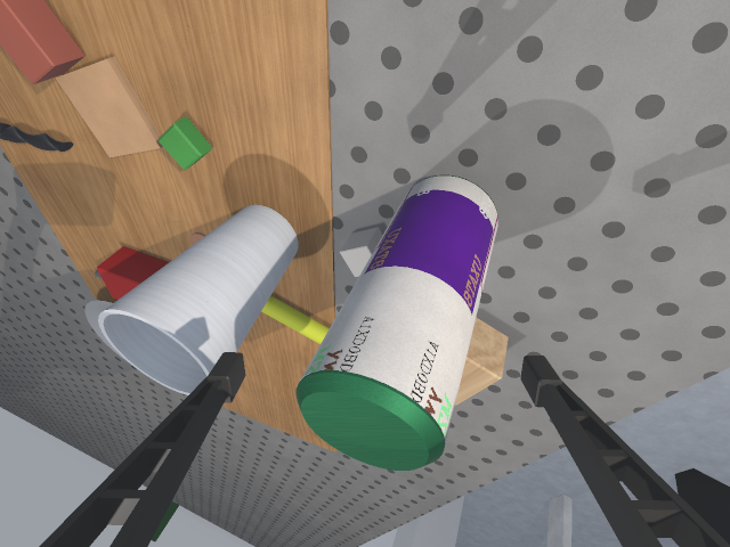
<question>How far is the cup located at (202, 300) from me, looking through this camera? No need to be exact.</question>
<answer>21 cm.</answer>
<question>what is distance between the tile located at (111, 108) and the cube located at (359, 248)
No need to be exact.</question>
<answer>Around 18 cm, point to point.</answer>
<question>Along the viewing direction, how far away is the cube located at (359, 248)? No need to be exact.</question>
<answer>Looks like 24 cm.</answer>
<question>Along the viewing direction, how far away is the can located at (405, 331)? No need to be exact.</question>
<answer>Looks like 13 cm.</answer>
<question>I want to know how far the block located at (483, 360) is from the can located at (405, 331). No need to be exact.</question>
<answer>That's roughly 13 cm.</answer>
